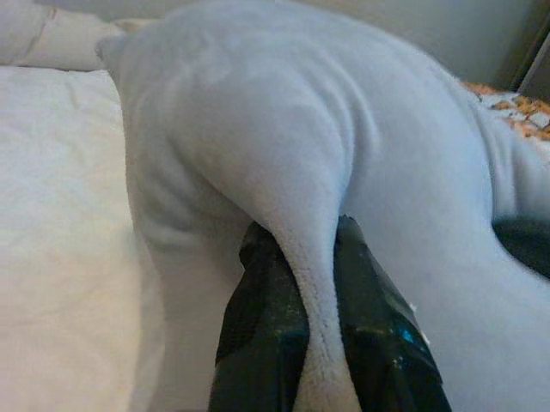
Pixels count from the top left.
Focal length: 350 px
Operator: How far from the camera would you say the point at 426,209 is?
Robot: 10.8 cm
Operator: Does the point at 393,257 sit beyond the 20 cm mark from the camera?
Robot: No
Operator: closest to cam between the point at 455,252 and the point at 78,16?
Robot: The point at 455,252
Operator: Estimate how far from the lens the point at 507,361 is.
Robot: 8.8 cm
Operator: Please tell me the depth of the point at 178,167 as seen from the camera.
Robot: 11.3 cm
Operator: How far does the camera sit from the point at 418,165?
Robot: 11.1 cm
